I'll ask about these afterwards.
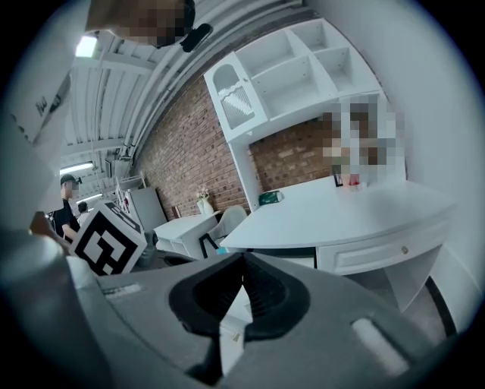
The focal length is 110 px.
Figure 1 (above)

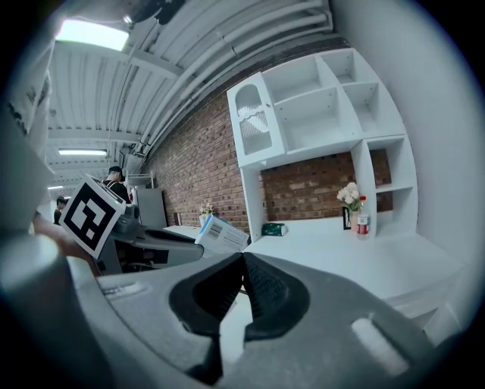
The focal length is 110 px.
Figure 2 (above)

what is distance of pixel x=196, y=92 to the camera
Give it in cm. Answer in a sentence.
The z-distance from the camera to pixel x=196, y=92 is 118 centimetres.
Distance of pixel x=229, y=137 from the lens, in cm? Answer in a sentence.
From the viewpoint of this photo, pixel x=229, y=137 is 115 centimetres away.
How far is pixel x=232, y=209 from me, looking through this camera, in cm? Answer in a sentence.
The distance between the lens and pixel x=232, y=209 is 120 centimetres.
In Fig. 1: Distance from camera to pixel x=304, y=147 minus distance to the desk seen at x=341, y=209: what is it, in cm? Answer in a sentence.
Pixel x=304, y=147 is more remote from the camera than the desk seen at x=341, y=209 by 40 centimetres.
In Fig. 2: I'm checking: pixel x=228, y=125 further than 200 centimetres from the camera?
No.
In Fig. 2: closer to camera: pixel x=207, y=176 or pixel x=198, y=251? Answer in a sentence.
From the camera's viewpoint, the closer of pixel x=207, y=176 and pixel x=198, y=251 is pixel x=198, y=251.
